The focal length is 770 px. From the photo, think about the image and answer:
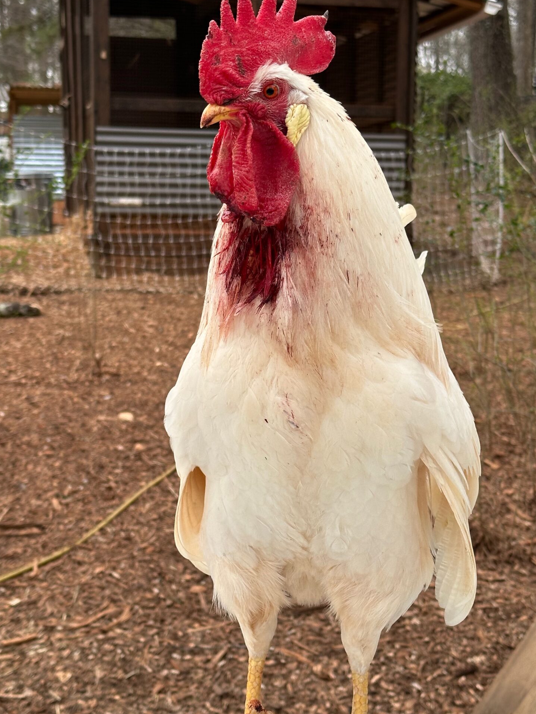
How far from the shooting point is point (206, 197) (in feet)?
31.7

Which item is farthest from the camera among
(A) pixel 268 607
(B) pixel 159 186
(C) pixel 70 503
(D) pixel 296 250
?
(B) pixel 159 186

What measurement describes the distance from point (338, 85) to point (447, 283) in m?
6.60

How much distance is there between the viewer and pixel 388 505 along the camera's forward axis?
1718 mm

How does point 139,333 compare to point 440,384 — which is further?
point 139,333

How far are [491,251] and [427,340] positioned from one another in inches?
193

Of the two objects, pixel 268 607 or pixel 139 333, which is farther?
pixel 139 333

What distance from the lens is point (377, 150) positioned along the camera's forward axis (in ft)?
31.8

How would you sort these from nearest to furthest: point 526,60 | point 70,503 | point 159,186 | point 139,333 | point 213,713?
1. point 213,713
2. point 70,503
3. point 139,333
4. point 159,186
5. point 526,60

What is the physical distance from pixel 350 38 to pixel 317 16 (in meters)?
10.4

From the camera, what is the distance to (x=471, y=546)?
1966 millimetres

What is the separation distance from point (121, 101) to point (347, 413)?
346 inches

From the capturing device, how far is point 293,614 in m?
3.81

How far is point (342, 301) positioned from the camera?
1660mm

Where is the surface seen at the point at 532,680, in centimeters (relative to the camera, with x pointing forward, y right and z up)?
(278, 96, -118)

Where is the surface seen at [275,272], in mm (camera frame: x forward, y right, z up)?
(1682, 15, 186)

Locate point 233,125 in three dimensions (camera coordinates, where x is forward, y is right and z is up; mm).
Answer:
(1671, -75, 503)

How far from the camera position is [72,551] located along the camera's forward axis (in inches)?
161

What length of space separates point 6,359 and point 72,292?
94.9 inches

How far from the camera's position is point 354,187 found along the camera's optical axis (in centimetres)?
166

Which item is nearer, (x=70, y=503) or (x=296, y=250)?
(x=296, y=250)

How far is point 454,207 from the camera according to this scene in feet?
26.4

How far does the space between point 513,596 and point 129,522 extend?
208 cm
